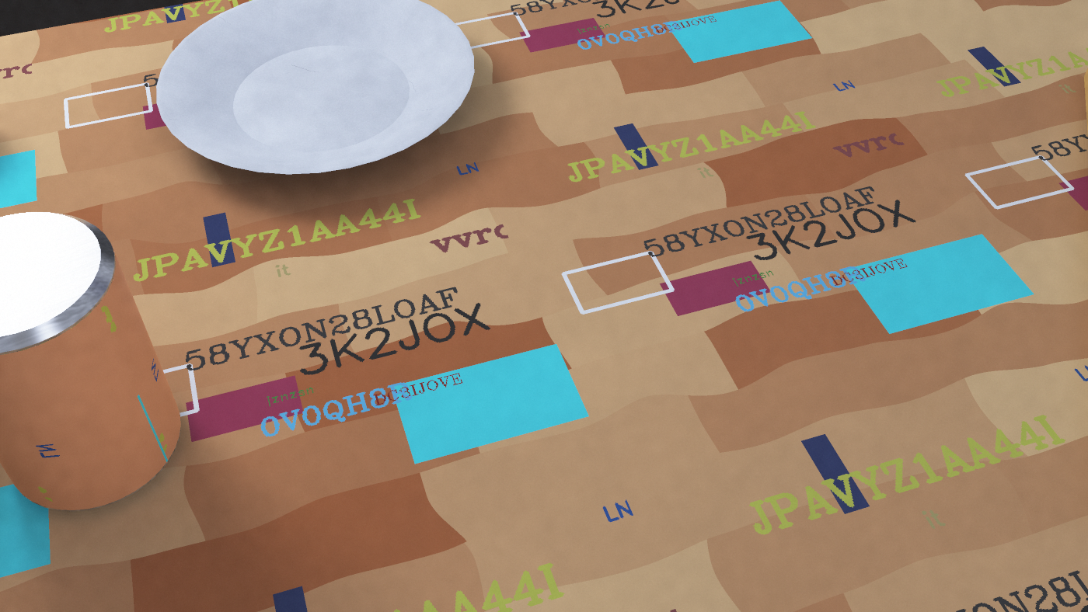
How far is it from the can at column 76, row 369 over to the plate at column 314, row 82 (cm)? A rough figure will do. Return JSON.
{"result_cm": 30}
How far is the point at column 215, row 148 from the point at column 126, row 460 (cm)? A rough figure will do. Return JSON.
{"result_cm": 21}
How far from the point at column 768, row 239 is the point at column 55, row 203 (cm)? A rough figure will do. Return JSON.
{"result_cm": 38}
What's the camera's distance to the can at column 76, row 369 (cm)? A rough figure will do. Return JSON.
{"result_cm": 42}
